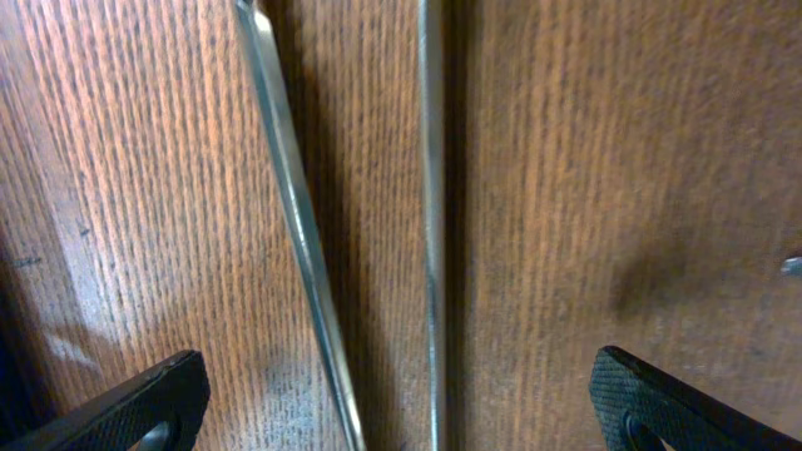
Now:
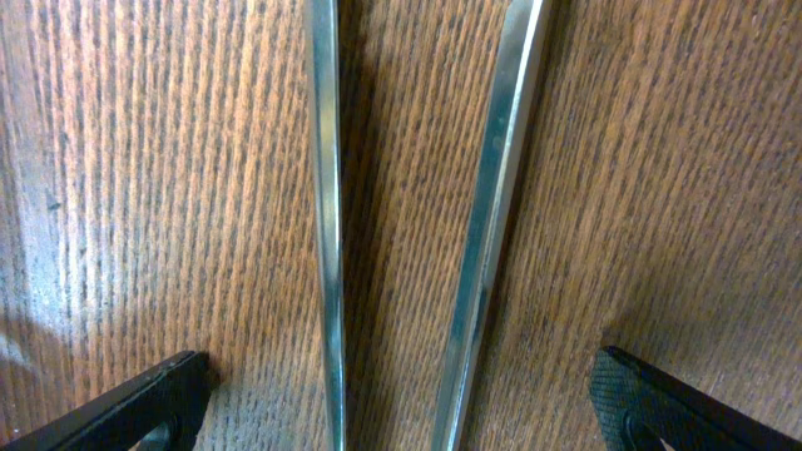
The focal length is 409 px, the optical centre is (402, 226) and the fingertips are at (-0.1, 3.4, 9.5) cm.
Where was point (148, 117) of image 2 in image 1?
[141, 147]
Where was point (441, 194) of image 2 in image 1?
[394, 174]
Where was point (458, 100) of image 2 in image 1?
[391, 90]
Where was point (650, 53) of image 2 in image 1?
[559, 15]
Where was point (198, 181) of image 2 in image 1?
[190, 193]
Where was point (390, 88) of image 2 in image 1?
[331, 89]
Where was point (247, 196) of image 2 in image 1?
[232, 200]
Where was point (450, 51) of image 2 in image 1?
[376, 48]
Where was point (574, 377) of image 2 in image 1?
[550, 323]
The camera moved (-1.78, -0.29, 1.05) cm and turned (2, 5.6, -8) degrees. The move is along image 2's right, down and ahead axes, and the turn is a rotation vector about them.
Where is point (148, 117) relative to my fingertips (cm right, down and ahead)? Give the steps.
In image 1: (141, 147)
Lens distortion: small
Corrected for the turn = (141, 147) rotated by (-2, -5.6, 8) degrees = (97, 116)
Disparity in x = 97 - 148 = -51 px
Pixels from centre = 97 - 402 = -305 px
Depth = (focal length · move right - pixels from centre · move ahead) / disparity = (409 · (-1.78) - (-305) · 1.05) / (-51) = (-728.02 - (-320.25)) / (-51) = -407.77 / (-51) = 8.0 cm
Right of the camera = (x - centre x) · depth / focal length = (148 - 402) · 8.0 / 409 = -5.0 cm
Down from the camera = (y - centre y) · depth / focal length = (117 - 226) · 8.0 / 409 = -2.1 cm
Offset = (right, down, depth) - fingertips = (-5.0, -2.1, 8.0) - (-0.1, 3.4, 9.5) = (-4.9, -5.5, -1.5) cm
Between the fingers? no
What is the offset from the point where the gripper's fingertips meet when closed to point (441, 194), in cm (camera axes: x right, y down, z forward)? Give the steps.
In image 1: (394, 174)
Lens distortion: small
Corrected for the turn = (394, 174) rotated by (-2, -5.6, 8) degrees = (360, 185)
Disparity in x = 360 - 441 = -81 px
Pixels from centre = 360 - 402 = -42 px
Depth = (focal length · move right - pixels from centre · move ahead) / disparity = (409 · (-1.78) - (-42) · 1.05) / (-81) = (-728.02 - (-44.1)) / (-81) = -683.92 / (-81) = 8.4 cm
Right of the camera = (x - centre x) · depth / focal length = (441 - 402) · 8.4 / 409 = 0.8 cm
Down from the camera = (y - centre y) · depth / focal length = (194 - 226) · 8.4 / 409 = -0.7 cm
Offset = (right, down, depth) - fingertips = (0.8, -0.7, 8.4) - (-0.1, 3.4, 9.5) = (0.9, -4.1, -1.1) cm
Between the fingers? no
